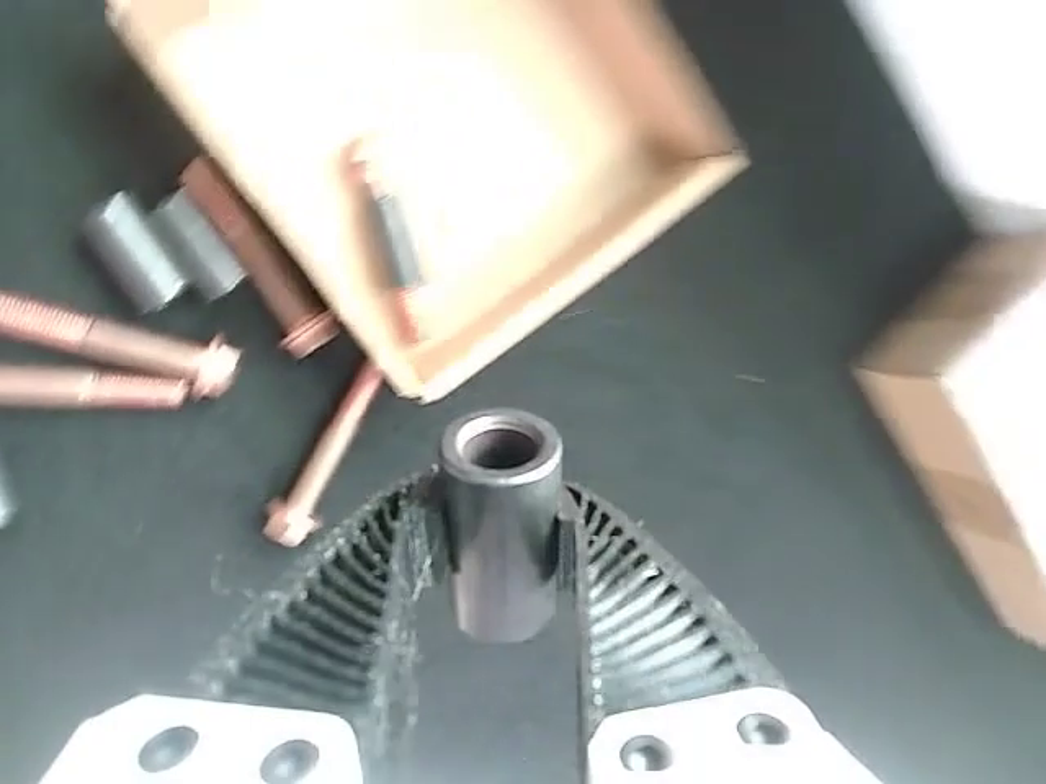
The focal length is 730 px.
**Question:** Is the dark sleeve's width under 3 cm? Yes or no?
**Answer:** Yes

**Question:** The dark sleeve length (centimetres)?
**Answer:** 4.3

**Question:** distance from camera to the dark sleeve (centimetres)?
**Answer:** 11.4

